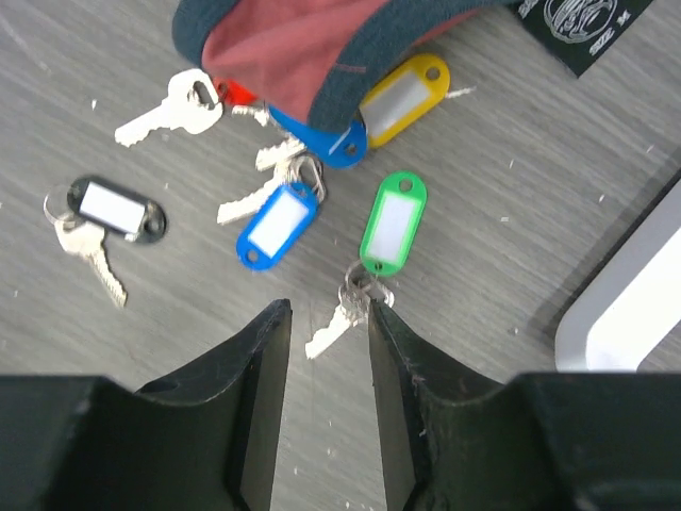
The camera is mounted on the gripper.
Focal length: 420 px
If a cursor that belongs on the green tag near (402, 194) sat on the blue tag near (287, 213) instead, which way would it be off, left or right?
left
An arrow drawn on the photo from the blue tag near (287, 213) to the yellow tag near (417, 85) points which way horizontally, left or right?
right
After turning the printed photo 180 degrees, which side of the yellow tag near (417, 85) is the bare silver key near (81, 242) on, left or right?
right
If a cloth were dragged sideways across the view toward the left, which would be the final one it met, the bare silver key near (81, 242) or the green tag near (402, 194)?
the bare silver key
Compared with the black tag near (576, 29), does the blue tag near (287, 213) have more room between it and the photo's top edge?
yes
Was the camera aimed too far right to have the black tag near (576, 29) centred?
no
